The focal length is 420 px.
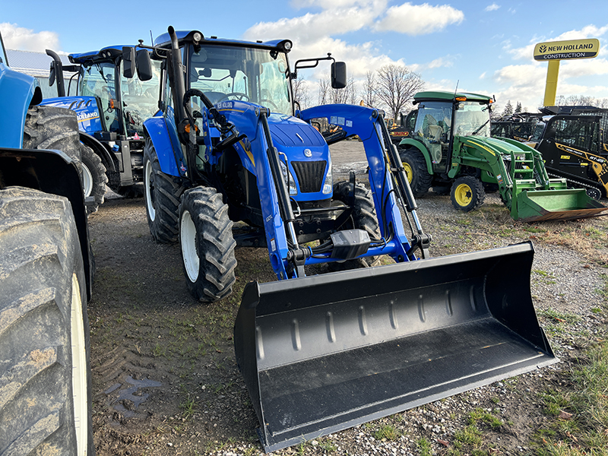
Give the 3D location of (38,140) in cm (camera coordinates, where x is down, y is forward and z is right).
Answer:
(-64, 311, -194)

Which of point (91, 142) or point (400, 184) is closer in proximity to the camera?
point (400, 184)

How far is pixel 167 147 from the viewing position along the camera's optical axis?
5.21m

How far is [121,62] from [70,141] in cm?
583

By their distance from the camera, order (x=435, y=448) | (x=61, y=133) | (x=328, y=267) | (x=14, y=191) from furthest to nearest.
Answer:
1. (x=328, y=267)
2. (x=61, y=133)
3. (x=435, y=448)
4. (x=14, y=191)

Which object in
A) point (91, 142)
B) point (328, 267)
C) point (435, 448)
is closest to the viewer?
point (435, 448)

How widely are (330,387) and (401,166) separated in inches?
81.3

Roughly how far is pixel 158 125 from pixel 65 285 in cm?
452

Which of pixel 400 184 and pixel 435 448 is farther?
pixel 400 184

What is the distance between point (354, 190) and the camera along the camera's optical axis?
172 inches

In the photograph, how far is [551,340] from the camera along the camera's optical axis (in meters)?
3.50

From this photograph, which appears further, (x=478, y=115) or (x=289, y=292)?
(x=478, y=115)

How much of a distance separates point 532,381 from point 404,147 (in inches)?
344

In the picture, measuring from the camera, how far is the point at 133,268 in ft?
16.5

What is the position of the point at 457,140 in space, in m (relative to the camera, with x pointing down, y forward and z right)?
(-1.93, 9.39, 3.39)

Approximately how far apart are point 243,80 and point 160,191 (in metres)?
1.66

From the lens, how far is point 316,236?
4164 millimetres

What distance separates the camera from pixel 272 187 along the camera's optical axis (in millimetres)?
3383

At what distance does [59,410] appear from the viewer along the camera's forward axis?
3.74 feet

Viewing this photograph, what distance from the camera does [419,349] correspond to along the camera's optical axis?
305cm

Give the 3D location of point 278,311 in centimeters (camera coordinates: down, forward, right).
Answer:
(57, 290, -17)

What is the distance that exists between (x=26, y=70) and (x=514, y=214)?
100 ft

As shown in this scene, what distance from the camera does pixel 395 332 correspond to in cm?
319
